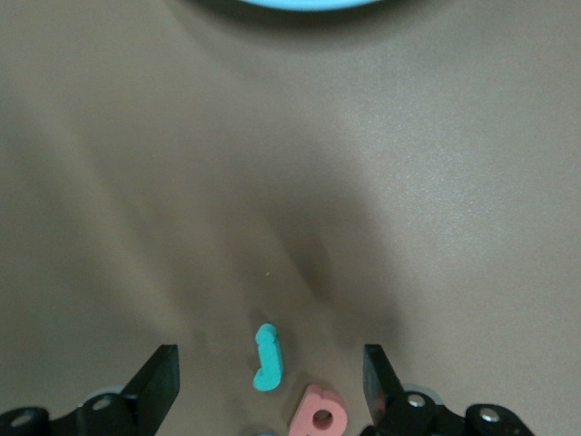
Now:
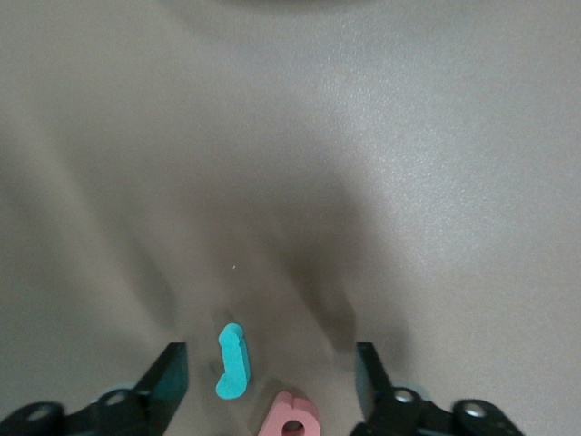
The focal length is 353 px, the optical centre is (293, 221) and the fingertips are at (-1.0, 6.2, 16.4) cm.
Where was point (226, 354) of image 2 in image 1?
[262, 351]
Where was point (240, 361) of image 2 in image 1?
[274, 357]
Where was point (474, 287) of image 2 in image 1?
[483, 288]
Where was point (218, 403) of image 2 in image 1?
[255, 395]
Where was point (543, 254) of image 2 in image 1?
[545, 258]
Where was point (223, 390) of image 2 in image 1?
[260, 383]
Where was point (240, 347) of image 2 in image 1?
[274, 344]
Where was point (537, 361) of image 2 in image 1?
[544, 355]
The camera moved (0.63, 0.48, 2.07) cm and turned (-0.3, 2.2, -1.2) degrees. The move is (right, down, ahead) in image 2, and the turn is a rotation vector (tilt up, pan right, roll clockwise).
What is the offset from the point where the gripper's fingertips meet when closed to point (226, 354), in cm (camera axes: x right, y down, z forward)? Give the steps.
Match in image 1: (262, 351)
Lens distortion: small
Without the rotation = (262, 351) rotated by (0.3, -2.2, 1.2) degrees = (246, 349)
Parallax in x = 246 - 226 = 20 px
Pixels from centre = 246 - 293 = -47 px
Depth = (focal length * move right - pixels from centre * move ahead) / parallax = (353 * 0.63 - (-47) * 2.07) / 20 = (222.39 - (-97.29)) / 20 = 319.68 / 20 = 16.0 cm
Right of the camera = (x - centre x) * depth / focal length = (226 - 293) * 16.0 / 353 = -3.0 cm
Down from the camera = (y - centre y) * depth / focal length = (354 - 221) * 16.0 / 353 = 6.0 cm
Offset = (right, down, depth) - fingertips = (-3.0, 6.0, 16.0) - (-1.0, 6.2, 16.4) = (-2.0, -0.2, -0.4) cm
Between the fingers? yes
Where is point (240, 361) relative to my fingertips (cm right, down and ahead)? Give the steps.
Match in image 1: (274, 357)
Lens distortion: small
Without the rotation = (274, 357) rotated by (0.3, -2.2, 1.2) degrees = (258, 355)
Parallax in x = 258 - 240 = 18 px
Pixels from centre = 258 - 293 = -35 px
Depth = (focal length * move right - pixels from centre * move ahead) / parallax = (353 * 0.63 - (-35) * 2.07) / 18 = (222.39 - (-72.45)) / 18 = 294.84 / 18 = 16.4 cm
Right of the camera = (x - centre x) * depth / focal length = (240 - 293) * 16.4 / 353 = -2.5 cm
Down from the camera = (y - centre y) * depth / focal length = (361 - 221) * 16.4 / 353 = 6.5 cm
Offset = (right, down, depth) - fingertips = (-2.5, 6.5, 16.4) - (-1.0, 6.2, 16.4) = (-1.5, 0.3, 0.0) cm
Between the fingers? yes
